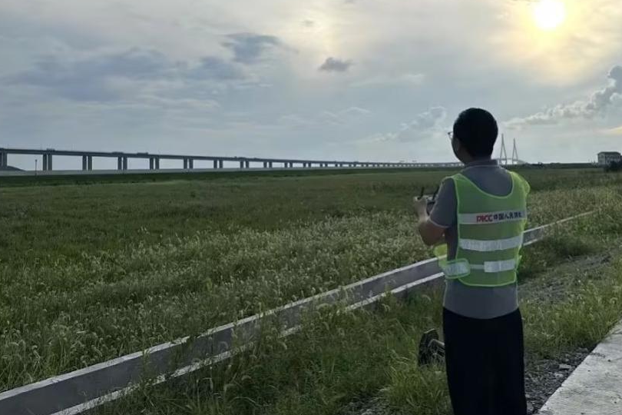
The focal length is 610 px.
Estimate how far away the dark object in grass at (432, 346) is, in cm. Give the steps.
Edge pixels: (431, 328), (431, 363)
Real span ≈ 27.0 cm
Apparent span = 363 - 328 = 35 px
Distance = focal length × real span / apparent span = 610 × 27.0 / 35 = 470.6 cm
